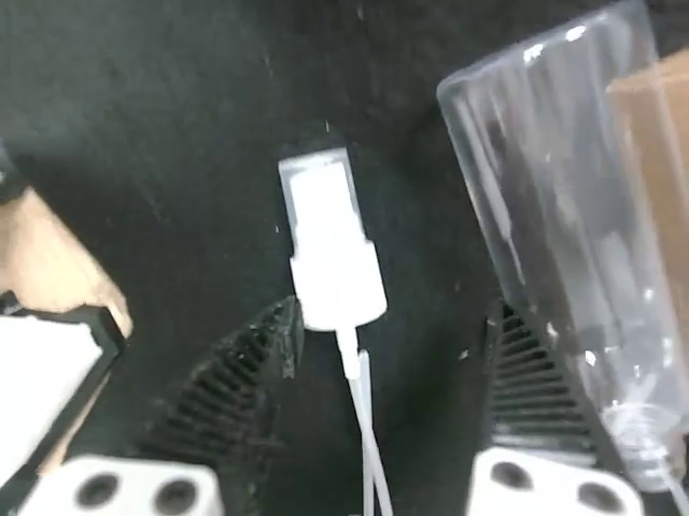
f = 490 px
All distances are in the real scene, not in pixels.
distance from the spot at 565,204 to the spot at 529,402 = 6.4 cm
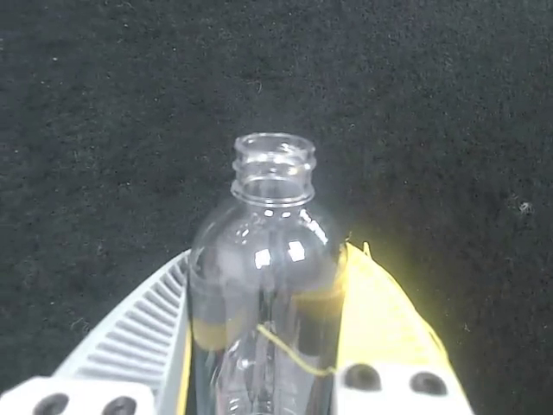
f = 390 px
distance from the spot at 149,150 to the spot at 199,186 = 2.9 cm
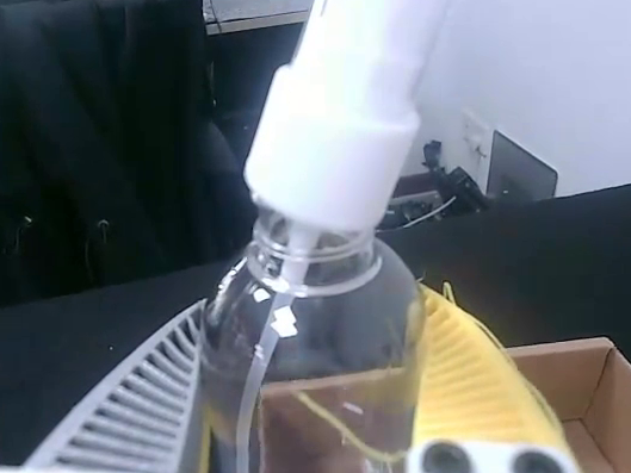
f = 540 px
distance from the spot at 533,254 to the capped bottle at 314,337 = 37.6 cm
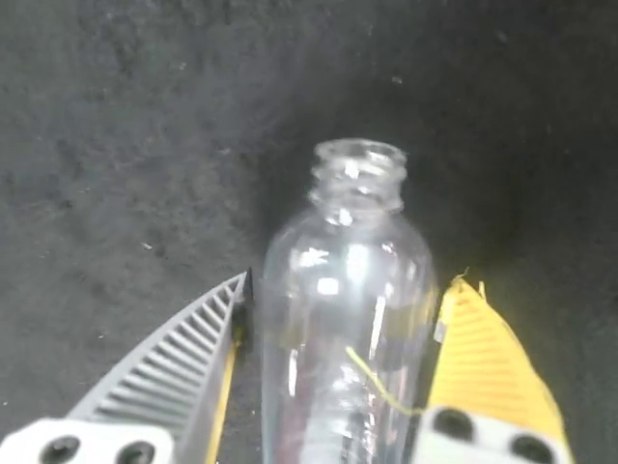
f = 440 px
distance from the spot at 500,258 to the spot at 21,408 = 18.6 cm
